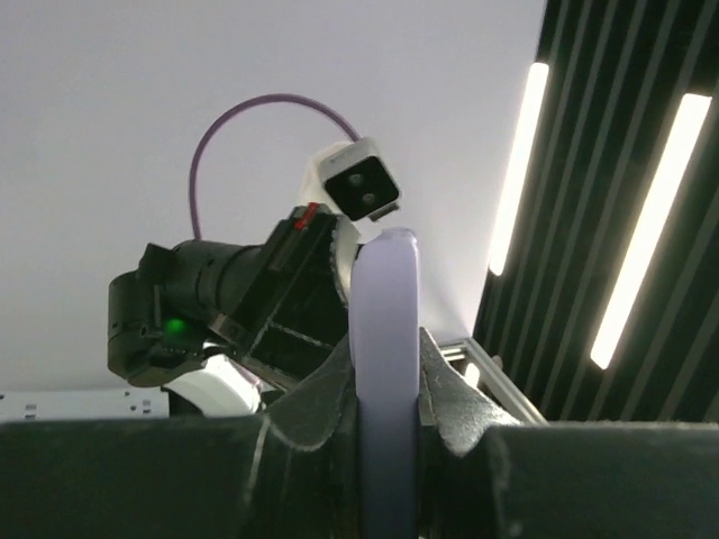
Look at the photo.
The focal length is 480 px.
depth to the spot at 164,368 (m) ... 0.35
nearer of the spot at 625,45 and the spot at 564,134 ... spot at 625,45
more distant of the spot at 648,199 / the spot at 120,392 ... spot at 648,199
